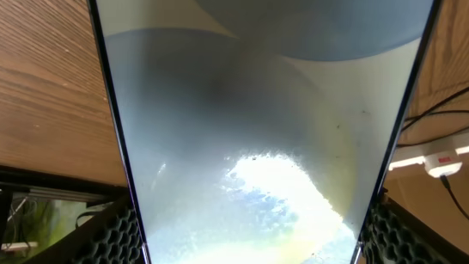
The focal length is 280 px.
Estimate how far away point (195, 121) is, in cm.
8.1
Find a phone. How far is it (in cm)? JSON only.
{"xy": [261, 47], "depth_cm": 7.0}
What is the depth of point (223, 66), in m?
0.073
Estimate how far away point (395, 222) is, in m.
0.080
